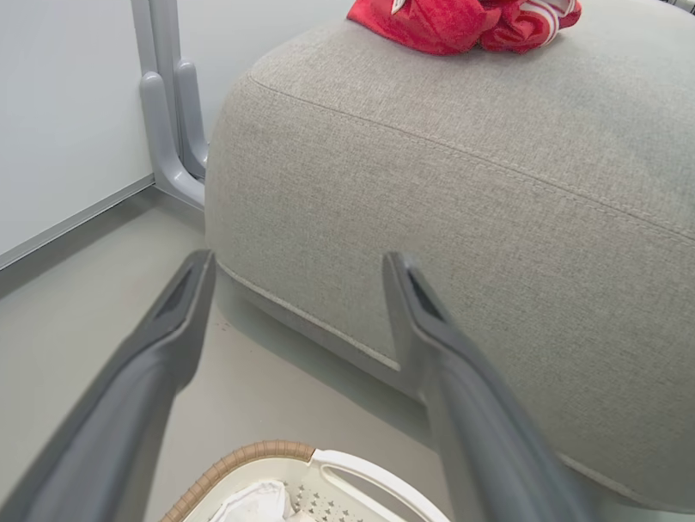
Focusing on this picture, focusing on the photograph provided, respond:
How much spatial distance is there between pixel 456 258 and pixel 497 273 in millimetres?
33

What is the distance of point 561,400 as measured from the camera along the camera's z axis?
1.208 feet

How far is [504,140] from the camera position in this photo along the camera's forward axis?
0.351 meters

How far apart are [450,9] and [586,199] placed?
0.176m

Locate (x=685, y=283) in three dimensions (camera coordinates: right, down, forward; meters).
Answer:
(0.227, 0.015, 0.308)

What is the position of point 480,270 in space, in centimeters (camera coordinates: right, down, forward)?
(10.5, 0.8, 35.3)

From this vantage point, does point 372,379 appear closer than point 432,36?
No

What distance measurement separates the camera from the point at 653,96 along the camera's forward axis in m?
0.394

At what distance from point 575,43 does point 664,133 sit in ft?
0.489

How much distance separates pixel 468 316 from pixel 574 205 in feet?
0.376

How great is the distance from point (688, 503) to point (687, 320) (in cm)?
17.5

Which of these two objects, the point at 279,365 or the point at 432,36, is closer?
the point at 432,36

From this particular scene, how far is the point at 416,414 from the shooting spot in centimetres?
51.9

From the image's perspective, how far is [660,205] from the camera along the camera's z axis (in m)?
0.317

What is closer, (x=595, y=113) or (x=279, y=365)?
(x=595, y=113)

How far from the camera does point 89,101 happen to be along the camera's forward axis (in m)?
0.496

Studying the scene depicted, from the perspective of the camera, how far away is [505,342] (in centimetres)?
36.8

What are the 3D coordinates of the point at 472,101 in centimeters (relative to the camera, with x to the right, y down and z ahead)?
(10.4, -13.3, 37.2)

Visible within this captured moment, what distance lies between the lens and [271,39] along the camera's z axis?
0.744 metres

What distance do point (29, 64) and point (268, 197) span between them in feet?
1.005

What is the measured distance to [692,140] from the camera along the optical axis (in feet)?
1.166
